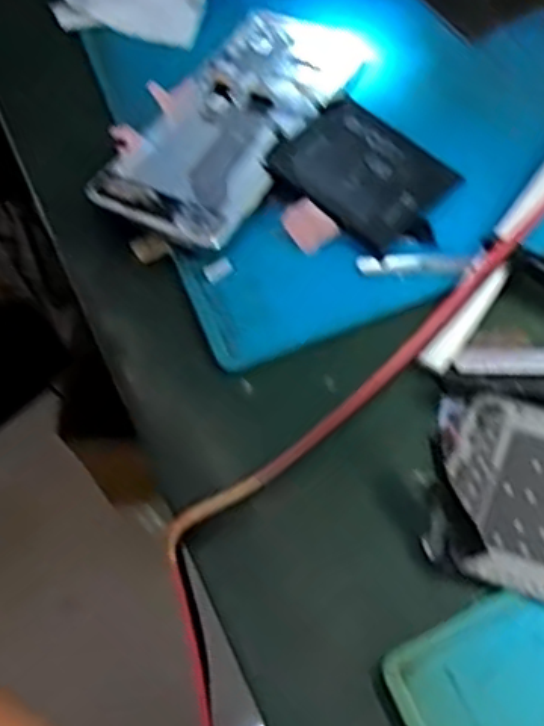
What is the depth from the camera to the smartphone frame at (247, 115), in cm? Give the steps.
Opposite edges: (300, 19), (139, 225)
True span across the view ≈ 13.4 cm
Apparent span = √((300 − 139)² + (225 − 19)²) = 261 px
Focal length ≈ 880 px
Distance = focal length × true span / apparent span = 880 × 13.4 / 261 = 45.2 cm
